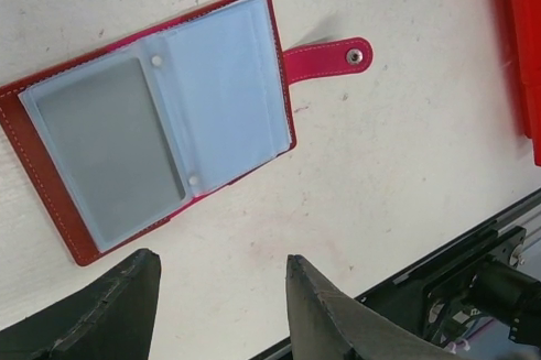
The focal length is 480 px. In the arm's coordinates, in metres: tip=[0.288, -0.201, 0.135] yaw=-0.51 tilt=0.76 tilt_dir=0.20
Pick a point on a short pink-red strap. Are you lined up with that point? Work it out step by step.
Short pink-red strap: pixel (334, 58)
Going straight down, the gripper lands at: (87, 159)
Error right in the image ~ 0.153 m
Error up in the image ~ 0.041 m
Image right, in the arm's axes = (cos(yaw), sin(yaw)) = (cos(-0.51), sin(-0.51)) = (0.873, -0.488)
Image up, in the arm's axes = (-sin(yaw), cos(yaw)) = (0.488, 0.873)
Move = error right * image right + error up * image up = 0.153 * (0.873, -0.488) + 0.041 * (0.488, 0.873) = (0.154, -0.039) m
Goal = tip + move = (0.288, -0.201) + (0.154, -0.039) = (0.442, -0.240) m
Distance to move = sqrt(0.154**2 + (-0.039)**2) = 0.159 m
Lined up (within 0.02 m)? 0.159 >= 0.02, so no
